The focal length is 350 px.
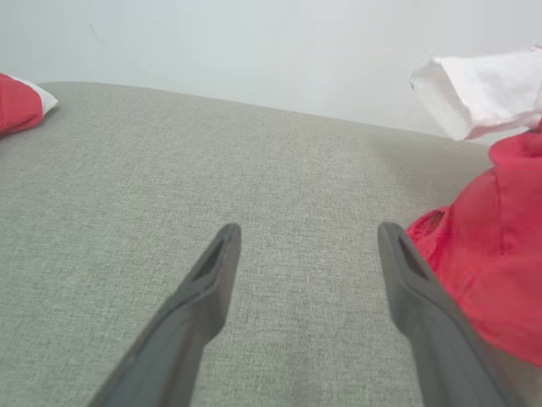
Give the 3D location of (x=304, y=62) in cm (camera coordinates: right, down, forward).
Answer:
(5.9, -23.9, 59.0)

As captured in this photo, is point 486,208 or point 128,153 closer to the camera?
point 486,208

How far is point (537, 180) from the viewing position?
6.31 inches

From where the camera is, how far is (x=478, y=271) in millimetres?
183

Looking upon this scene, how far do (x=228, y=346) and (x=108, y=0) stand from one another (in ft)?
1.98

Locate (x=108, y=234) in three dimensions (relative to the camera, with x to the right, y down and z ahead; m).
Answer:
(-0.101, 0.020, 0.223)

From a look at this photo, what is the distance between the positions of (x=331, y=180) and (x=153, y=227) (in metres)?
0.15

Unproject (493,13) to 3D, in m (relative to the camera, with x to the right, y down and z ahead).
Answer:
(0.356, -0.307, 0.521)

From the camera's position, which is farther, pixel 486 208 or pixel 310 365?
pixel 486 208

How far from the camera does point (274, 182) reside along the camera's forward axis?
281mm

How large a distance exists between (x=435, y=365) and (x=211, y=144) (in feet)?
0.95

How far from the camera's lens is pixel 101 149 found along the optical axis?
0.30 metres

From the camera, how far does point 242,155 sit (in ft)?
1.03

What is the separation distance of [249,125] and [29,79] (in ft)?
1.64

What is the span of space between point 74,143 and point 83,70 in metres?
0.40

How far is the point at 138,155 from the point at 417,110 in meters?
0.51

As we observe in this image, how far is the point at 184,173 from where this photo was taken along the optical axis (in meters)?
0.28

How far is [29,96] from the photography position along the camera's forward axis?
0.34m

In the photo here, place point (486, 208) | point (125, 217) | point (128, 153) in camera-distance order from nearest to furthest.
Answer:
point (486, 208)
point (125, 217)
point (128, 153)

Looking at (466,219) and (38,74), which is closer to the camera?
(466,219)

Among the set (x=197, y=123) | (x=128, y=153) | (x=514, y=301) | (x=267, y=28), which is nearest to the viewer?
(x=514, y=301)

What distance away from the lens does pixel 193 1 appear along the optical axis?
1.836 feet

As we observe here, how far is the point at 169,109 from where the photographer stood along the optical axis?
1.300ft
